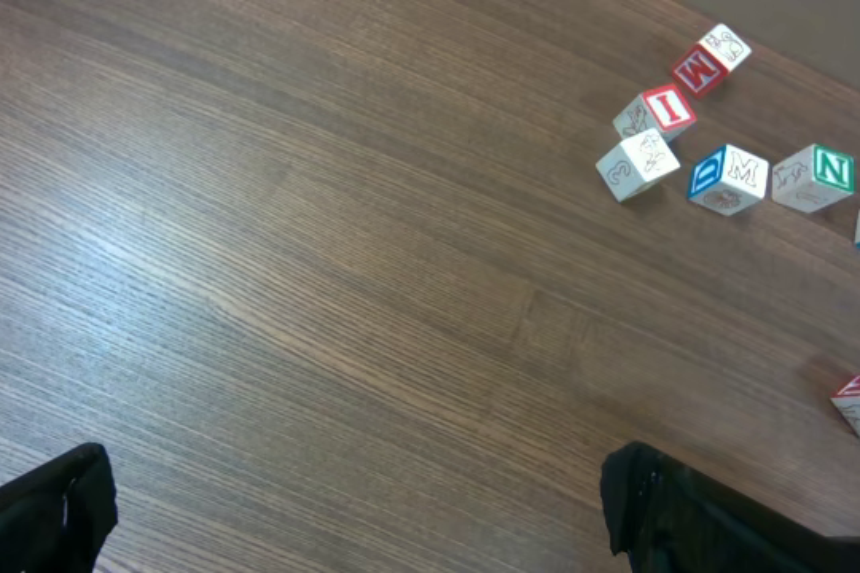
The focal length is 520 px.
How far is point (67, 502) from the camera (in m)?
0.08
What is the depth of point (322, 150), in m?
0.32
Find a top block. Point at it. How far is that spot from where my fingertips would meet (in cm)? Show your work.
Where the fingertips would meet: at (361, 470), depth ≈ 9.5 cm
Top block: at (722, 50), depth ≈ 35.4 cm
Ahead = object depth − fingertip depth = 35.4 − 9.5 = 25.9 cm
Right of the fingertips ≈ 24.8 cm
Down from the fingertips ≈ -19.9 cm
Total distance = √(ahead² + right² + down²) = √(25.9² + 24.8² + (-19.9)²) = 41.0 cm
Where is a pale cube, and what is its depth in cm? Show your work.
Position in the image: (637, 164)
Edge pixels: (622, 142), (650, 185)
Apparent size = √((650 − 622)² + (185 − 142)²) = 51 px
Physical size ≈ 3.1 cm
Depth = focal length × physical size / apparent size = 520 × 3.1 / 51 = 31.6 cm
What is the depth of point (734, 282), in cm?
33.5
